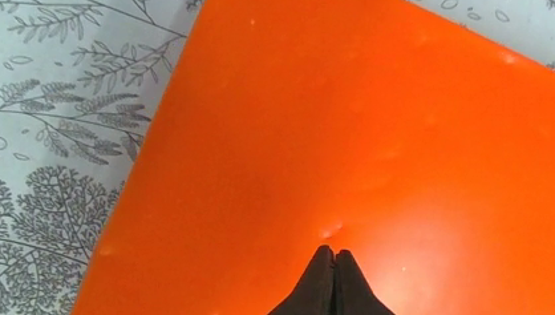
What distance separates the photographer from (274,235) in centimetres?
22.1

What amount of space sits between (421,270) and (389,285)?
0.046 feet

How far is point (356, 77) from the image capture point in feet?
0.74

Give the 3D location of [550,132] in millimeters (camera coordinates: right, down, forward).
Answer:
(113, -11, 226)

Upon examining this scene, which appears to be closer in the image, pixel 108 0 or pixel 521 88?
pixel 521 88

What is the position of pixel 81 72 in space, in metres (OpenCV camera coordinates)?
(-0.091, -0.039, 0.282)

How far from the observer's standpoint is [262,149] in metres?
0.22

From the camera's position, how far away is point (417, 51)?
0.23 m

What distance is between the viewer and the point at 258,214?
222mm

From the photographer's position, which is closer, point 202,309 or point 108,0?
point 202,309

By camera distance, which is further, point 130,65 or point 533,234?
point 130,65

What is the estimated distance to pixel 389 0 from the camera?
0.23m

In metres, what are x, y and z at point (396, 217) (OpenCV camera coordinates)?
(0.047, 0.024, 0.221)

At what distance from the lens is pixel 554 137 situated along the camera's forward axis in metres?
0.23

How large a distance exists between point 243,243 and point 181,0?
131 mm

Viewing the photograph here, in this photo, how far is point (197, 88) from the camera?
0.23m

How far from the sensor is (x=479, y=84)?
227 mm

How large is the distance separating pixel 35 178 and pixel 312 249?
0.467ft

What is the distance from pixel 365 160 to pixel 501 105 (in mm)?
61

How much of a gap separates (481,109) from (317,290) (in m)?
0.14

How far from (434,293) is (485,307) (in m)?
0.02
